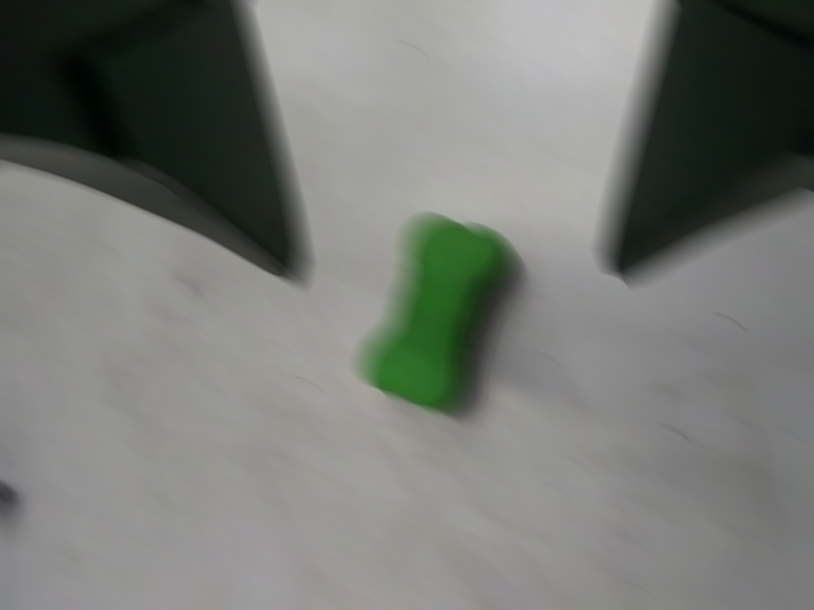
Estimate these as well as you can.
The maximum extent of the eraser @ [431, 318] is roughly 2.7in.
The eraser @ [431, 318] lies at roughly 8.2in from the camera.
